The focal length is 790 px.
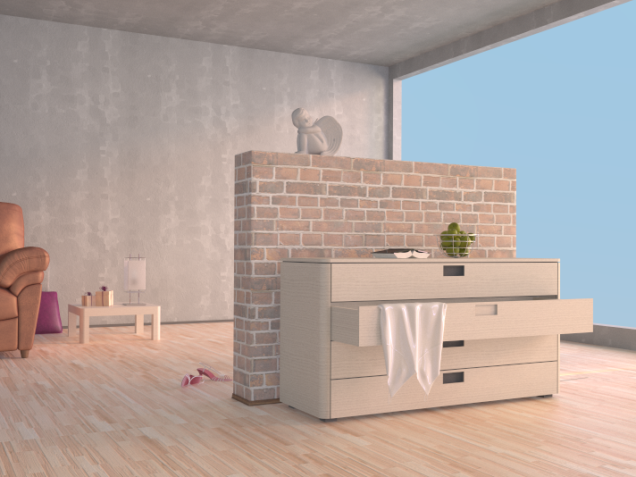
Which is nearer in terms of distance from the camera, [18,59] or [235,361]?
[235,361]

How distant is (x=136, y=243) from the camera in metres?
6.75

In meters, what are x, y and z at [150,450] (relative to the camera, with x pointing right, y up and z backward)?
(-0.53, -0.68, -2.56)

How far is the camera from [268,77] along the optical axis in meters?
7.30

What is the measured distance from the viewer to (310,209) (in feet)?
11.2

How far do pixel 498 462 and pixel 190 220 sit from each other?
4.93 metres

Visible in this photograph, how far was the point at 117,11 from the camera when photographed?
6.16m

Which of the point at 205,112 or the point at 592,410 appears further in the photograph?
the point at 205,112

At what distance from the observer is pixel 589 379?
155 inches

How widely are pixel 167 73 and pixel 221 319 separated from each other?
2187 millimetres

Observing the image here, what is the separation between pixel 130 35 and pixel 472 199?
4.05 metres

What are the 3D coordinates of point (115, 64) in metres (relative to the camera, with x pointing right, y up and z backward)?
(-1.68, 1.45, -6.69)

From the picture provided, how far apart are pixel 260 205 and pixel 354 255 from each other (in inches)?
19.4

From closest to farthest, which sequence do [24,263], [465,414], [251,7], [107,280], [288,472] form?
[288,472] → [465,414] → [24,263] → [251,7] → [107,280]

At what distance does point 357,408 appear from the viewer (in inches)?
118

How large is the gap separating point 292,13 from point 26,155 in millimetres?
2381

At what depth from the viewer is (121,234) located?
6.70 metres

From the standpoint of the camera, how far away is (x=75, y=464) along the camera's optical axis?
239 centimetres

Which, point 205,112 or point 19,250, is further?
point 205,112

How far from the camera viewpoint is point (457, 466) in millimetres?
2345

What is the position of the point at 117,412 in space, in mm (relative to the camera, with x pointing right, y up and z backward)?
(-790, -686, -3163)

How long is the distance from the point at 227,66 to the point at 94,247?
1984 mm

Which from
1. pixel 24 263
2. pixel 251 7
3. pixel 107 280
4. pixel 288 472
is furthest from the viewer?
pixel 107 280
